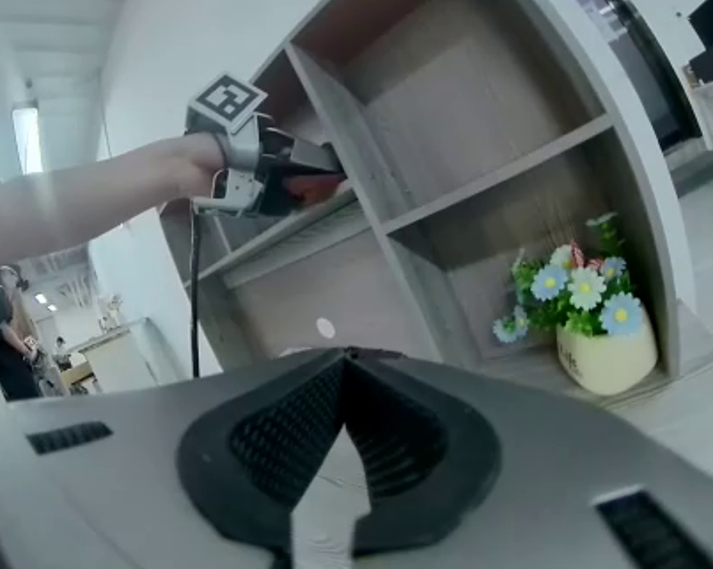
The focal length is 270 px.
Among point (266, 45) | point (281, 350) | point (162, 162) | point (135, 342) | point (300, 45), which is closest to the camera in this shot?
point (162, 162)

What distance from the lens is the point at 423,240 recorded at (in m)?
0.385

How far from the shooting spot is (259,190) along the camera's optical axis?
0.273 meters

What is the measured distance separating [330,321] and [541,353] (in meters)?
0.407

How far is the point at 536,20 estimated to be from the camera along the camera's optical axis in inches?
5.78

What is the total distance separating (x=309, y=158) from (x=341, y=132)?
54 mm

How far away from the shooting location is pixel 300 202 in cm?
31.2

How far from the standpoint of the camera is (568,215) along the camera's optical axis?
0.300 m

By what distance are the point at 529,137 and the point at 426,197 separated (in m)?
0.169

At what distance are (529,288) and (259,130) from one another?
1.192ft

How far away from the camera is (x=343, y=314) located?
0.575 meters

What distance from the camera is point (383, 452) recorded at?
3.69 inches

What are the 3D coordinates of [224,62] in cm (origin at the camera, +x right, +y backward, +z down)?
(-34.0, -47.4, -54.2)

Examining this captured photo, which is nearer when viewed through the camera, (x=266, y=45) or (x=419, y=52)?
(x=419, y=52)

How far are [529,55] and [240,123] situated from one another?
0.367 metres

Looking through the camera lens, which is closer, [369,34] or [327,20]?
[327,20]

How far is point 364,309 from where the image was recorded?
539 mm

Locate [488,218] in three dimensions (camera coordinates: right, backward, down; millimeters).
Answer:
(192, -357, -87)

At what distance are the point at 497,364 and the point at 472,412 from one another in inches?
16.23

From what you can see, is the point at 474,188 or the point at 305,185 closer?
the point at 474,188

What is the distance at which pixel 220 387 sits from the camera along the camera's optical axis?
7.8cm

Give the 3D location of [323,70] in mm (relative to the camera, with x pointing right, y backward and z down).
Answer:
(-46, -299, -304)

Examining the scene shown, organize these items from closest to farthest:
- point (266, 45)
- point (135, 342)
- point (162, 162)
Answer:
1. point (162, 162)
2. point (266, 45)
3. point (135, 342)
